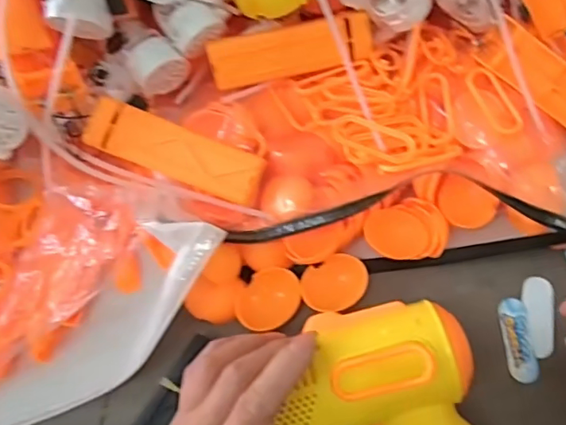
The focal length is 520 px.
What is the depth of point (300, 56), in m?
0.35
